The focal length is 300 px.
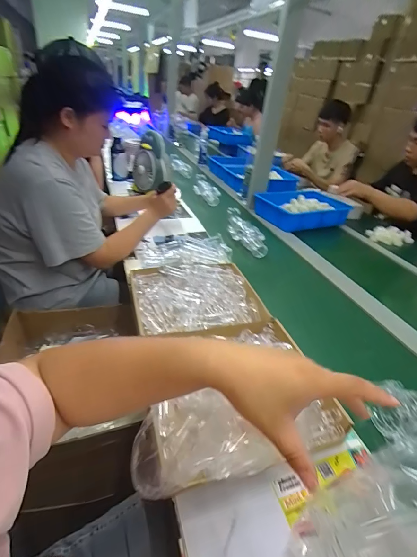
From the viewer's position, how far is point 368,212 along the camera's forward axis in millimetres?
1811

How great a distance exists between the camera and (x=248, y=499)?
1.426 ft

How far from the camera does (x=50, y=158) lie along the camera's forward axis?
2.627 feet

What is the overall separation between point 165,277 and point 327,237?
91.1 cm

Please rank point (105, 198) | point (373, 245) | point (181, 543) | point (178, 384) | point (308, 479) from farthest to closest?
1. point (373, 245)
2. point (105, 198)
3. point (181, 543)
4. point (178, 384)
5. point (308, 479)

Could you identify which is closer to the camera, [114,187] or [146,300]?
[146,300]

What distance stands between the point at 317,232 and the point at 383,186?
29.57 inches

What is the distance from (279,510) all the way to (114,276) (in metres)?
0.938

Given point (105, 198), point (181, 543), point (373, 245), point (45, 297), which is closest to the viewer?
point (181, 543)

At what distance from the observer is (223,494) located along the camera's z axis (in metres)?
0.440

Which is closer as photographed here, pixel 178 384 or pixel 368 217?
pixel 178 384

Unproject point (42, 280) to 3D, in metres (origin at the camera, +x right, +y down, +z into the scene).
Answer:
(-0.509, 0.007, 0.931)

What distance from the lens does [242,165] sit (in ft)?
6.416

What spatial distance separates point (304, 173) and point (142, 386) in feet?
7.108

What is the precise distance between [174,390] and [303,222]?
3.923ft

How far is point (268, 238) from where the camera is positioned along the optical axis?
1.204m

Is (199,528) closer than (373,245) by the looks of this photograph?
Yes

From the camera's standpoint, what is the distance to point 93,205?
1019 mm

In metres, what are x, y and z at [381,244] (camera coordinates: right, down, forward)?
(0.777, -0.154, 1.362)

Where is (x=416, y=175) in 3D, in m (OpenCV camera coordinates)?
(1.091, -0.537, 1.591)

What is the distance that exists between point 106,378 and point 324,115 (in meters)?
2.331

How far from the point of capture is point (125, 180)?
5.534 ft

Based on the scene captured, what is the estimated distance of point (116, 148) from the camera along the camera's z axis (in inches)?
64.22
